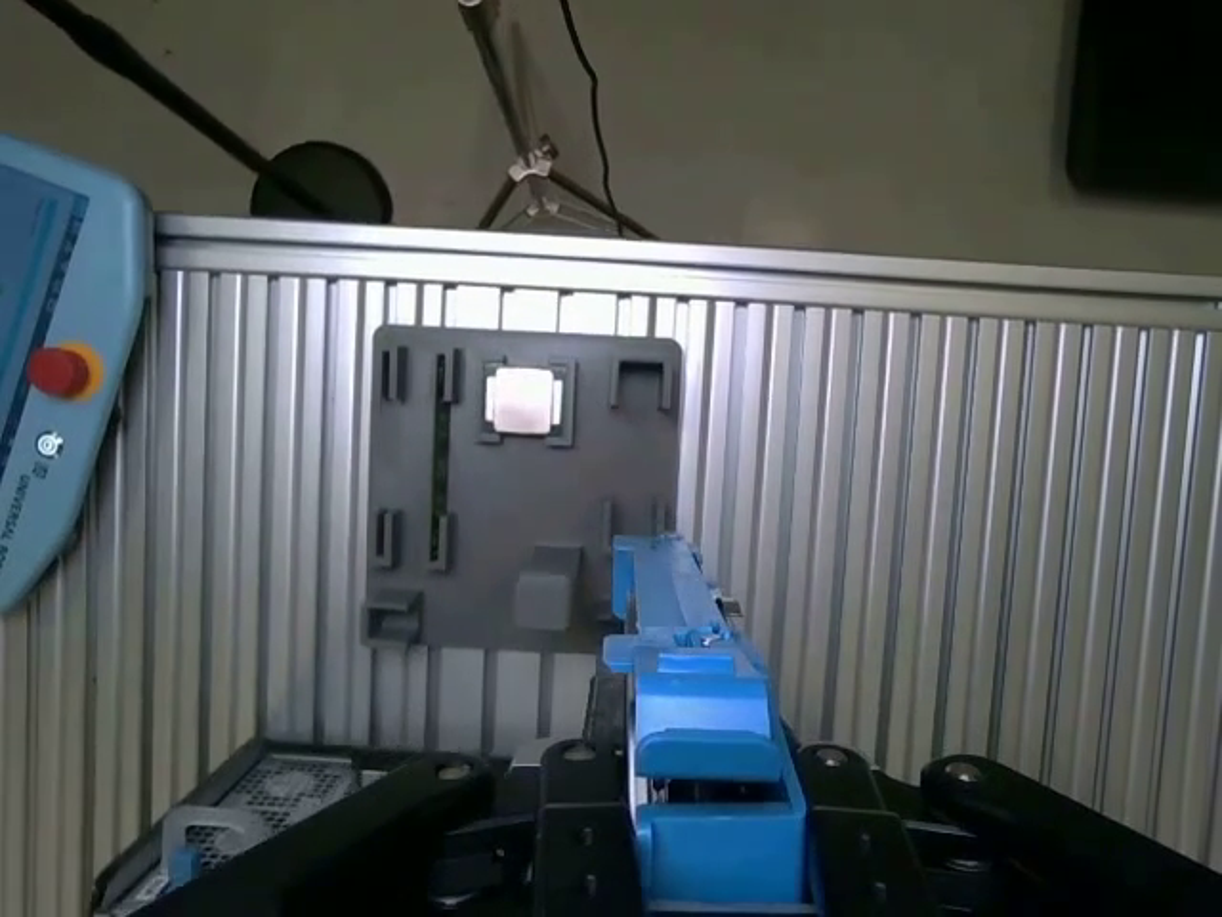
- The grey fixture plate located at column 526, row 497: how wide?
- 21cm
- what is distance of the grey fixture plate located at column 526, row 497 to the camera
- 51cm
